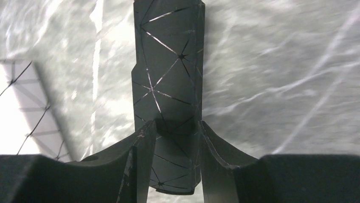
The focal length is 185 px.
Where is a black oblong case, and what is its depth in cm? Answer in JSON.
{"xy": [167, 50], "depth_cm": 13.8}
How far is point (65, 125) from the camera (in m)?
0.212
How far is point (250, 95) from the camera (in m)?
0.163
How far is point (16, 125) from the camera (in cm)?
17.9
